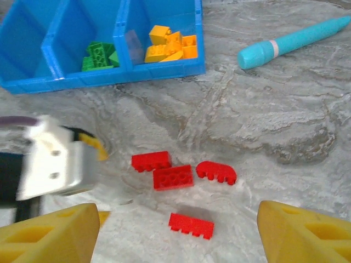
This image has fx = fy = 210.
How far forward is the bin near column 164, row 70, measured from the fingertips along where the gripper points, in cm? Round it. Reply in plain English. The along-axis distance from the fingertips to the bin near column 164, row 70 works out to 36 cm.
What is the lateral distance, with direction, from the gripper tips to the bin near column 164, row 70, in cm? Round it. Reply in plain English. The left/right displacement of the bin near column 164, row 70 relative to the tool tip is 2 cm left.
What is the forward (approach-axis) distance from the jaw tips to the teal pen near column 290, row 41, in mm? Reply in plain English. Along the tool axis, the teal pen near column 290, row 41 sits beyond the tool tip by 375 mm.
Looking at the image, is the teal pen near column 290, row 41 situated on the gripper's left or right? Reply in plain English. The teal pen near column 290, row 41 lies to the gripper's right.
